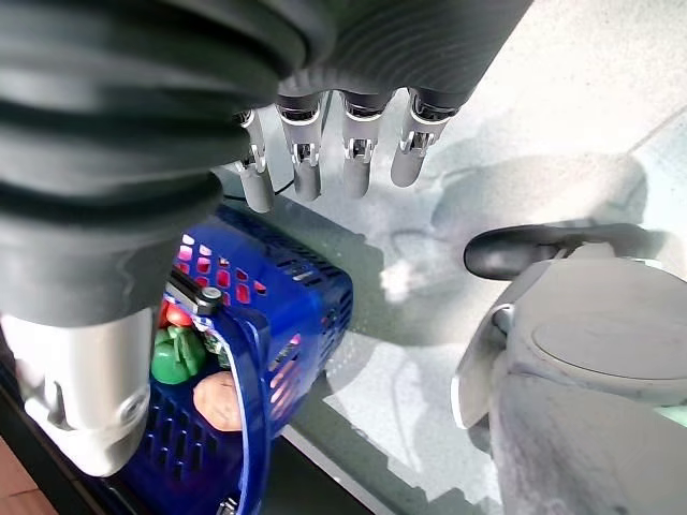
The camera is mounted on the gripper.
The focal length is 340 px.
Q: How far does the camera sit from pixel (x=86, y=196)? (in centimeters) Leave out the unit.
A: 4.4
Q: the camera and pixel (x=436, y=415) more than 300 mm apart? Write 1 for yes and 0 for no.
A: 1
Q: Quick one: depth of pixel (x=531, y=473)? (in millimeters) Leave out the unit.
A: 108
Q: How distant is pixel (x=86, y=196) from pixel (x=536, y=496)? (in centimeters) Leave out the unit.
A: 13.2
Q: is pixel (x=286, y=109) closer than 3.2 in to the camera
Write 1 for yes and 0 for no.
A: 0
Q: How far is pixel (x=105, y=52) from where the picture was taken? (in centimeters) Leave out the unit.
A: 3.8
